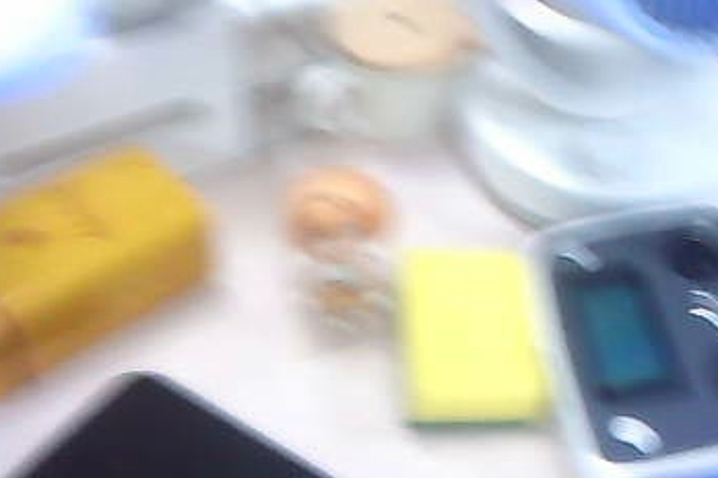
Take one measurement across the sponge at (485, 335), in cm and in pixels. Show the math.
True span ≈ 7.4 cm
Edges: (400, 339), (538, 333)
Apparent span = sqrt((538 - 400)^2 + (339 - 333)^2) = 138 px
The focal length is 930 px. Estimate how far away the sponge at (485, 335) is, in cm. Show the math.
Distance = focal length * true span / apparent span = 930 * 7.4 / 138 = 49.9 cm
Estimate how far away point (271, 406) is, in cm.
49.4
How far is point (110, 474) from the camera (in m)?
0.46
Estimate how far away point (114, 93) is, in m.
0.54
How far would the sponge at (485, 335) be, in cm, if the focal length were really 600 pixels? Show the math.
Distance = focal length * true span / apparent span = 600 * 7.4 / 138 = 32.2 cm
